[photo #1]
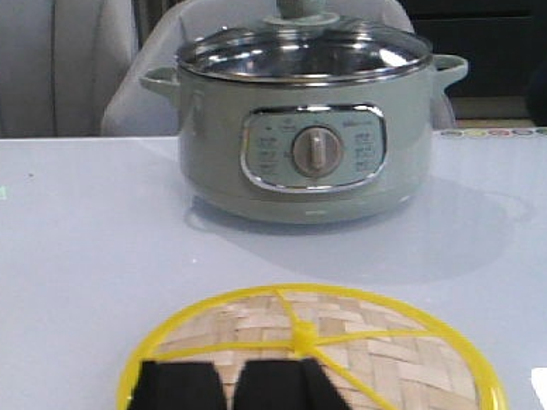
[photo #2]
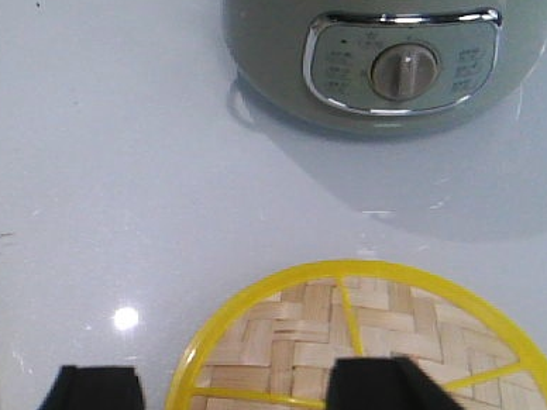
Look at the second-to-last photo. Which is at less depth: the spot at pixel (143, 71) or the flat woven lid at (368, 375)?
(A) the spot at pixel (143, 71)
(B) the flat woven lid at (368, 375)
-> B
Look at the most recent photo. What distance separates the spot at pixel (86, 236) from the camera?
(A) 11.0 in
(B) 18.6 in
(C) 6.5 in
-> B
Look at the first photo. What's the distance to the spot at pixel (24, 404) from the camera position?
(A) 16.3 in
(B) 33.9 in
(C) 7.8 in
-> A
